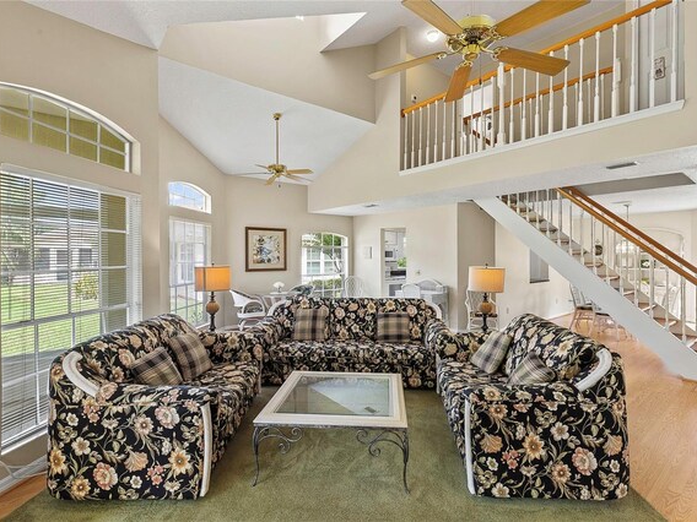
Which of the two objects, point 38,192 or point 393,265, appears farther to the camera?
point 393,265

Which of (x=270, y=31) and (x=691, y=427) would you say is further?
(x=270, y=31)

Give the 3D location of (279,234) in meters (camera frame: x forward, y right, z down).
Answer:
(7.60, -1.39, -0.54)

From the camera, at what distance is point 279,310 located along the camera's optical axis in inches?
177

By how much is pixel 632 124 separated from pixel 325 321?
3588mm

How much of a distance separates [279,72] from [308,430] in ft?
14.3

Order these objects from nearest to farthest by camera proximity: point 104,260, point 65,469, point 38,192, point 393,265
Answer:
point 65,469
point 38,192
point 104,260
point 393,265

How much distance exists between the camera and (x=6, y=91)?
246 centimetres

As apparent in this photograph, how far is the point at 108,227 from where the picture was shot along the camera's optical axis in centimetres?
318

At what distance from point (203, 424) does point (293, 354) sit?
1817 mm

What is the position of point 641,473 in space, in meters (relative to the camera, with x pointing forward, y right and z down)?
(2.33, 1.91, 1.39)

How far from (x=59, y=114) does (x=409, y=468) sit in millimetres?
3509

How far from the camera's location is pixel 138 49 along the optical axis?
3.38 meters

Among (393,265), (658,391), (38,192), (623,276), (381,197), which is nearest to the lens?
(38,192)

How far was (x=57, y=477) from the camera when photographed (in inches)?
84.6

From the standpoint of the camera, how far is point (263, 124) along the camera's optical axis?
18.3ft

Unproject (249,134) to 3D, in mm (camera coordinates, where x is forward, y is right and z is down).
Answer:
(5761, -1505, -1951)

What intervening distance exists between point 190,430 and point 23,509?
40.4 inches

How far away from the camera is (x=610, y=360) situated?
2.06 metres

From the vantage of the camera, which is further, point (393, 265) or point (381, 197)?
point (393, 265)

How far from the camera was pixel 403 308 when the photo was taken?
171 inches

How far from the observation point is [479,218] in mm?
6799

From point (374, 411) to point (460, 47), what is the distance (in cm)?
252
